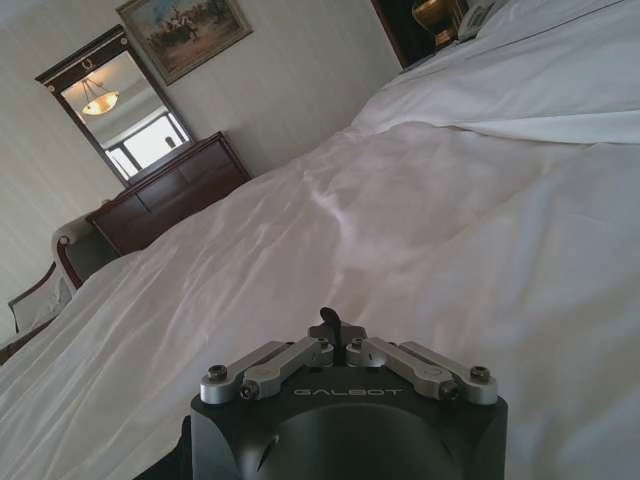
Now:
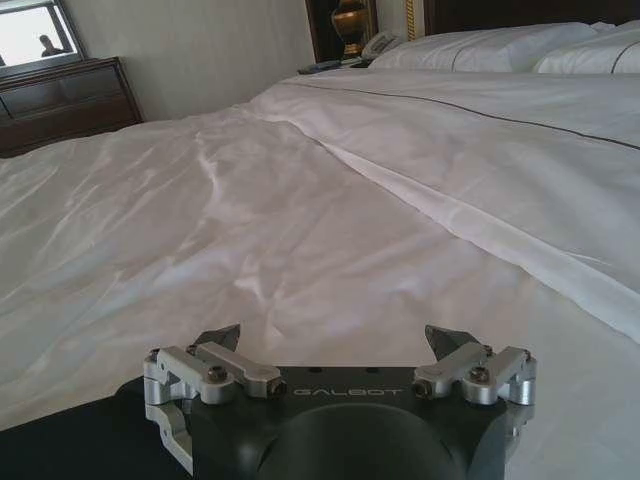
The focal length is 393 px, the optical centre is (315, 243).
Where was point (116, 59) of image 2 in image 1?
[219, 133]
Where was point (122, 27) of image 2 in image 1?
[219, 104]
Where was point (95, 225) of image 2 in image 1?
[210, 308]
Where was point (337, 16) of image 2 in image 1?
[418, 8]
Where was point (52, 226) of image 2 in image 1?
[168, 318]
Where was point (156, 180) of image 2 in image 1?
[270, 234]
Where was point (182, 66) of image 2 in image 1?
[277, 120]
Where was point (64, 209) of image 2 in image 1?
[181, 293]
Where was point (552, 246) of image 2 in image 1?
out of view
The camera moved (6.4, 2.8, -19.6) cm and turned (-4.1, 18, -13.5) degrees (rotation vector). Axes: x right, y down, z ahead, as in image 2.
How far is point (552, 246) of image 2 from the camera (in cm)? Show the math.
Same point in image 1: out of view, so can't triangulate
Depth by eye ≈ 32.3 cm
